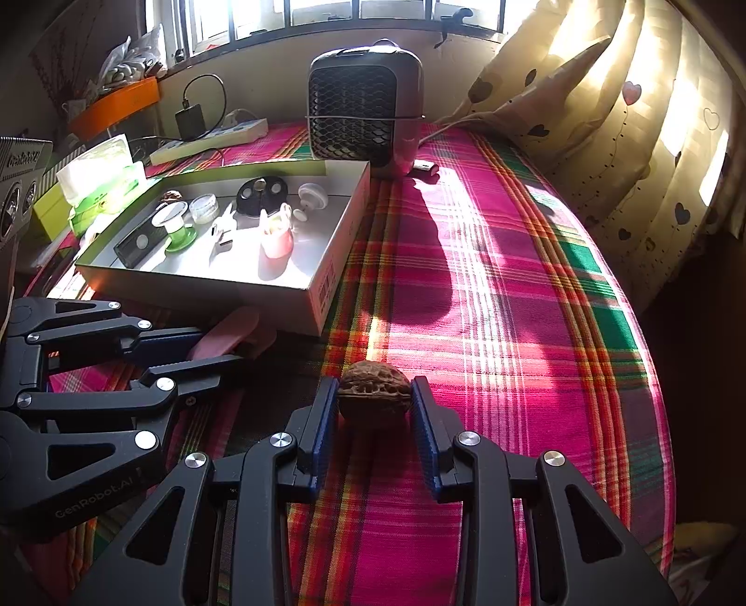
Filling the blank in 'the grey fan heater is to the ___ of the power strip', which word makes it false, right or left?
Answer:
left
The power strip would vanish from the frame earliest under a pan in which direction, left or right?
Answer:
right
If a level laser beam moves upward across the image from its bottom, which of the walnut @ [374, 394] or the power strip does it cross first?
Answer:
the walnut
